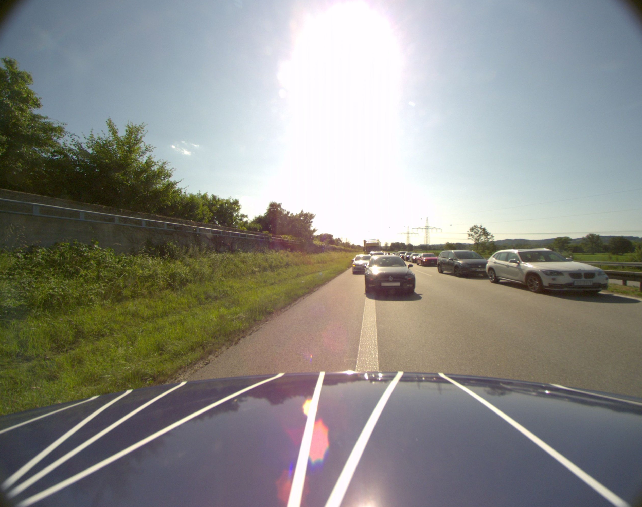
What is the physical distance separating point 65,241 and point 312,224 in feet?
88.2

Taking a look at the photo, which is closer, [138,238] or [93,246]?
[93,246]

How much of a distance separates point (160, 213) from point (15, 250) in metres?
4.93

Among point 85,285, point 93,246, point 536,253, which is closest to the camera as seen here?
point 85,285

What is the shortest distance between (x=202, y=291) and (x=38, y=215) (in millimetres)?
4197

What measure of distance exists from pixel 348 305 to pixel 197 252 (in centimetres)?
721

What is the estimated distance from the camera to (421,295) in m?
8.69

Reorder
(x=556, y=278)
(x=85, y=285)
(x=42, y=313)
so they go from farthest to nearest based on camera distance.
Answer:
(x=556, y=278) > (x=85, y=285) > (x=42, y=313)

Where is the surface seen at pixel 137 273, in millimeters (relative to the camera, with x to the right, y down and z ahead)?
(-5380, 587, 6793)

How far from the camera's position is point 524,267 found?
28.0 feet

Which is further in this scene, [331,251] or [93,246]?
[331,251]

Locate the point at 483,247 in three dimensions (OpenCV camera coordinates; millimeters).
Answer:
(40646, -1398, 57597)

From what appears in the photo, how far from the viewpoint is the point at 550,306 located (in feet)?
21.4

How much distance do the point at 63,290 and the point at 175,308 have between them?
223 centimetres

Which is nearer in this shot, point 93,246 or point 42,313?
point 42,313

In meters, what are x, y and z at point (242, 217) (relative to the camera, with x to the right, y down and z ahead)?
(-5.30, -2.40, 15.62)

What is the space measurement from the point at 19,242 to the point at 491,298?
12.7m

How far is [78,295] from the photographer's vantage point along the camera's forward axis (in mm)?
5208

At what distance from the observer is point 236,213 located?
51.9ft

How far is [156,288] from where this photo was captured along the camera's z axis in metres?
6.84

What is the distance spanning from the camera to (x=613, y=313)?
18.5ft

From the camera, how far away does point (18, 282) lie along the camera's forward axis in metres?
4.50

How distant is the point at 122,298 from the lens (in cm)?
571
